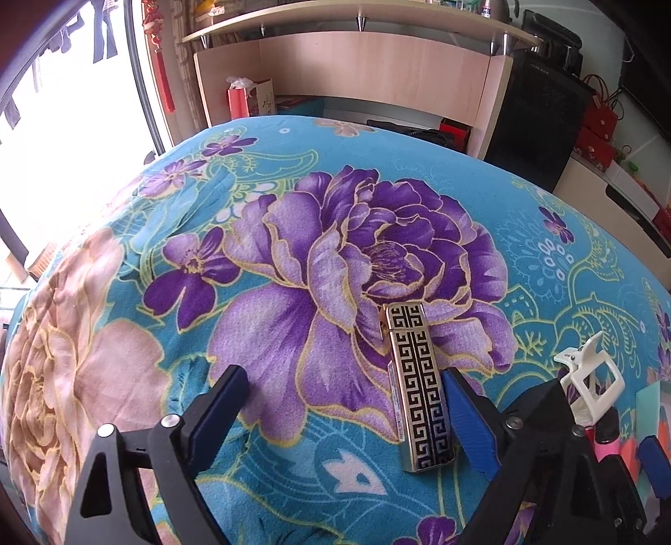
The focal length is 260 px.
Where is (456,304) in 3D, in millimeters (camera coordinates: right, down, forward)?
(67, 5, 138)

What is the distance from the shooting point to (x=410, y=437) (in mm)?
92

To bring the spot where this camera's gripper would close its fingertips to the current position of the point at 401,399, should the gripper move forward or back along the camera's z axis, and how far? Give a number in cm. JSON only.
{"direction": "back", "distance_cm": 2.9}

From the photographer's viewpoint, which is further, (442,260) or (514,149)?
(514,149)

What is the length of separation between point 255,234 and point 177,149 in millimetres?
251

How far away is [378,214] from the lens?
176 mm

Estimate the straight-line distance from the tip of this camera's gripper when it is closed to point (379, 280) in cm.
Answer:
5.1

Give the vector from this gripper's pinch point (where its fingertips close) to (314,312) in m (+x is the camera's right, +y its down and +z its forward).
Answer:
(-0.013, -0.026, 0.002)

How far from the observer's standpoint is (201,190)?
0.192 meters

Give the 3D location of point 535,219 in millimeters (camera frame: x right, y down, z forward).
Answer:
(180, -70, 181)

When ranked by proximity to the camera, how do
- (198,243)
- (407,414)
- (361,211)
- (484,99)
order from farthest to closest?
(484,99)
(361,211)
(198,243)
(407,414)

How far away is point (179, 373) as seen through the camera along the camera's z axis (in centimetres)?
11.0

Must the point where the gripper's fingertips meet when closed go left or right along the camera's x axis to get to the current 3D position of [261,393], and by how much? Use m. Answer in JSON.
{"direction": "left", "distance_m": 0.036}

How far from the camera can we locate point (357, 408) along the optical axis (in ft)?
0.352

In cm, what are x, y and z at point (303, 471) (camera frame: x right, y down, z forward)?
(-1.6, 7.4, 9.0)

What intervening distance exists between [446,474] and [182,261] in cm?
19.0

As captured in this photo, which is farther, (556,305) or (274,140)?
(274,140)

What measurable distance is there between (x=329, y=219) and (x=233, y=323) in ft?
0.307

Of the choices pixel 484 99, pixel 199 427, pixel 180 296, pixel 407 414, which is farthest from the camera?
pixel 484 99

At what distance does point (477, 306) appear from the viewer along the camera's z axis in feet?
0.448

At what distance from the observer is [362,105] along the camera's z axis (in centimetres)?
119.0

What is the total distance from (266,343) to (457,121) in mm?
1327

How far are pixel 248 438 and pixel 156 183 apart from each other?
0.260 m

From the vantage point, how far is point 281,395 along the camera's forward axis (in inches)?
4.30

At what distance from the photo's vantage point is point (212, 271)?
0.469 ft

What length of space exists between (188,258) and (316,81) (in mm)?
1411
